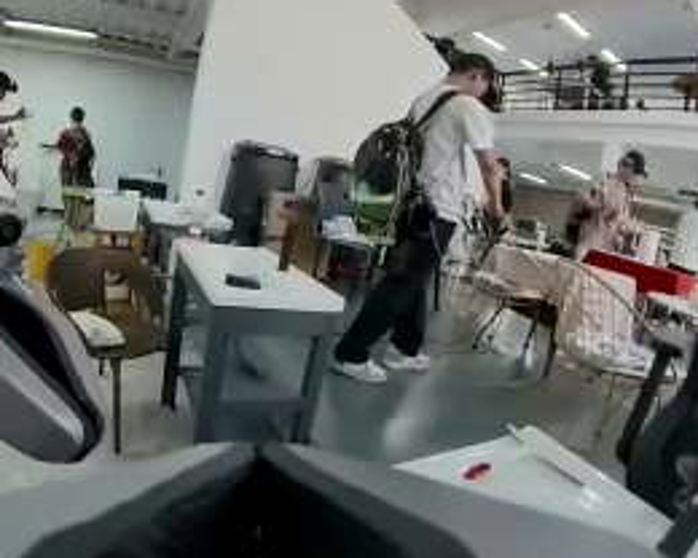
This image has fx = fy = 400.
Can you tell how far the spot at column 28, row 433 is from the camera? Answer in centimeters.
12.0 centimeters
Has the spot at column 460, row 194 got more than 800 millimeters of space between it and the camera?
yes
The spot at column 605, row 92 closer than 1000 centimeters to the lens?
yes
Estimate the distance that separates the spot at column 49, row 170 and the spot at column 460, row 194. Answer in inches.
190.9 inches
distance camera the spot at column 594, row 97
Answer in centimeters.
572.0 centimeters
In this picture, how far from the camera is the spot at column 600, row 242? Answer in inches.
124.3 inches
